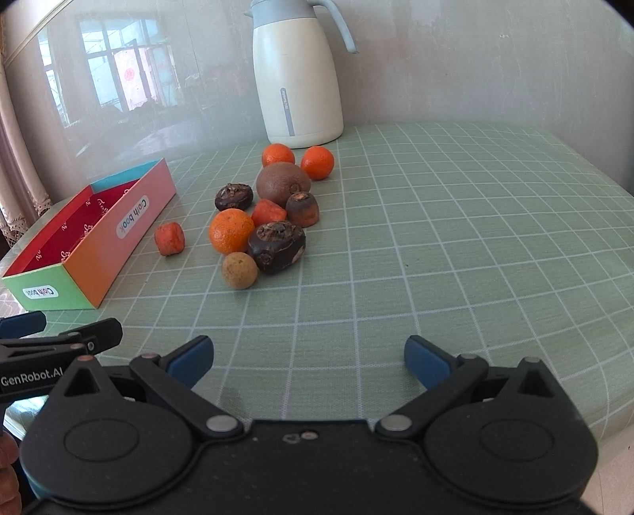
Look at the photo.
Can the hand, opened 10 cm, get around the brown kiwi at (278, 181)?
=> Yes.
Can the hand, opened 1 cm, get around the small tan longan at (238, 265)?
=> No.
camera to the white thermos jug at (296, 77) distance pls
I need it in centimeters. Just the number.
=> 35.9
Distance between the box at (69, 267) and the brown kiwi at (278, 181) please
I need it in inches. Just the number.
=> 8.5
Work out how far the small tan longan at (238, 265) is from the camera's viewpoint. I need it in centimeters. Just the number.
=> 20.1
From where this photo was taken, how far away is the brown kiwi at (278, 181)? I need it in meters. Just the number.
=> 0.270
